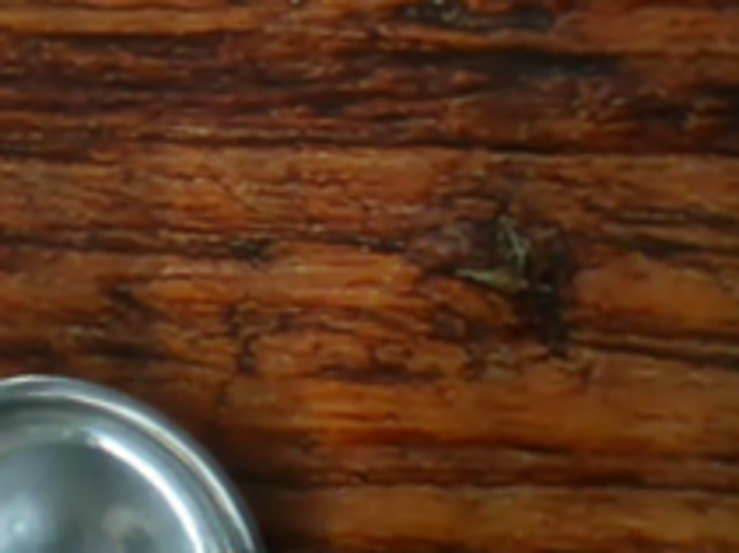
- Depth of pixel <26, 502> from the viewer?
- About 10.2 inches.
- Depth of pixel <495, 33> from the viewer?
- About 10.4 inches.
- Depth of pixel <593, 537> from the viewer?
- About 10.6 inches.
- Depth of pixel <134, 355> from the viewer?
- About 10.8 inches.
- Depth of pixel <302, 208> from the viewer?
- About 10.6 inches.
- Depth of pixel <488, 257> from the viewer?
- About 10.5 inches.
